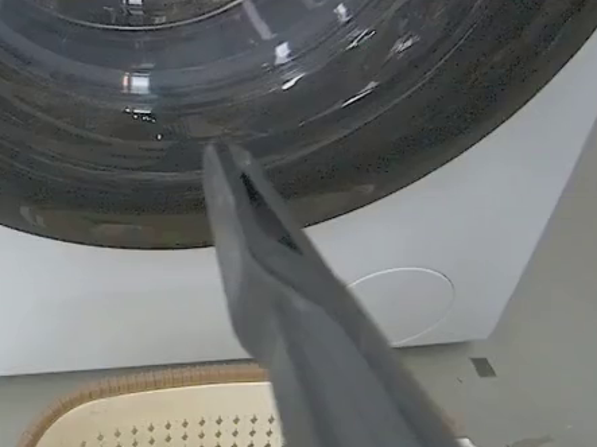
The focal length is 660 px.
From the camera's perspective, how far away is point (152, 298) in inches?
21.46

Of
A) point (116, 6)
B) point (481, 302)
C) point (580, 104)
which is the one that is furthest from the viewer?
point (481, 302)

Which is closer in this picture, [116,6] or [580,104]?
[116,6]

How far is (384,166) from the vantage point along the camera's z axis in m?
0.44

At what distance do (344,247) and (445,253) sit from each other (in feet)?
0.29

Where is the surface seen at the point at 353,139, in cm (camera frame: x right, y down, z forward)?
(3.1, -5.1, 42.8)

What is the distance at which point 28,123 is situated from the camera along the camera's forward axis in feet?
1.23

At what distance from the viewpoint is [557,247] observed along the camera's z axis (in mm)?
848

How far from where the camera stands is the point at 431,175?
1.724 feet

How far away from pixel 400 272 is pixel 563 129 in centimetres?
16.4

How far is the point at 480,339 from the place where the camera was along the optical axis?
70.1cm

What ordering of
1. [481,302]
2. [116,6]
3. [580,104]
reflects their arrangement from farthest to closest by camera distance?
[481,302] > [580,104] > [116,6]

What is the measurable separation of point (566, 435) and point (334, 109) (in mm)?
410

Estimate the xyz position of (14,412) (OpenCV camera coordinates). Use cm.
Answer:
(-25.8, 18.0, 58.9)

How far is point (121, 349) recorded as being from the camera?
0.59 meters

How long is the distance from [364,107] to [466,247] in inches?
8.35

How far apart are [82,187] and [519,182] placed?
32.6 cm

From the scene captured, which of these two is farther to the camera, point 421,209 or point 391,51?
point 421,209

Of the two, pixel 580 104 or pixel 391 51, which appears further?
pixel 580 104

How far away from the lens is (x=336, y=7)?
16.73 inches

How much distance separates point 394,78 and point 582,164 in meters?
0.62

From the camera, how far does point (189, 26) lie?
42.1cm

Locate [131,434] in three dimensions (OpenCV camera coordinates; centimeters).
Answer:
(-12.2, 15.6, 49.2)
